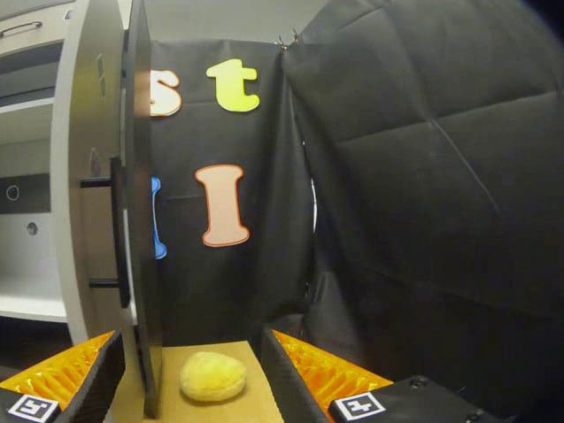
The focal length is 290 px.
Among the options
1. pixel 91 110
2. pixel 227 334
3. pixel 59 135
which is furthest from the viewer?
pixel 227 334

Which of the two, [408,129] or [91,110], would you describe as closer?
[91,110]

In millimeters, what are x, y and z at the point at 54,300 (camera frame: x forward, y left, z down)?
(377, 408, 195)

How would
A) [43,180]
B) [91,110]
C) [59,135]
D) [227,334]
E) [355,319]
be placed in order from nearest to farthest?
[59,135] < [91,110] < [43,180] < [355,319] < [227,334]

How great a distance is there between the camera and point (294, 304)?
95.3 centimetres

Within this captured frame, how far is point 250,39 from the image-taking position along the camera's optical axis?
1009 millimetres

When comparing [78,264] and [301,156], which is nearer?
[78,264]

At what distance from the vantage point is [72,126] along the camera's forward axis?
5.73 inches

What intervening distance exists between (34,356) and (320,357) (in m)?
0.601

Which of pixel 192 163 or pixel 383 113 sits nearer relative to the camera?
pixel 383 113

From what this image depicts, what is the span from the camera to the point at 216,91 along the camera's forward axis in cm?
92.2

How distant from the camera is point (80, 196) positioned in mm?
164

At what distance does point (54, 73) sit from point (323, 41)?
755mm

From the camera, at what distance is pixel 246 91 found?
95.7cm

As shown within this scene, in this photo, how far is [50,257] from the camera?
1.639ft

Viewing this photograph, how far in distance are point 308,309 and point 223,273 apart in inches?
13.08

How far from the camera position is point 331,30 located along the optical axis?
0.687 meters

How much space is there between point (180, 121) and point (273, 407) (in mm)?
985

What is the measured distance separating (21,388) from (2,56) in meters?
0.624

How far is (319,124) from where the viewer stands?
0.828 m

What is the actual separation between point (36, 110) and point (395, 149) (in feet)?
2.306

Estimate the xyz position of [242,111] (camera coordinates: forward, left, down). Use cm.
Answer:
(94.7, 12.2, -40.3)

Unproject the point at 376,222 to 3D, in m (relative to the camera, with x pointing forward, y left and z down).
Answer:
(0.658, -0.230, 0.028)
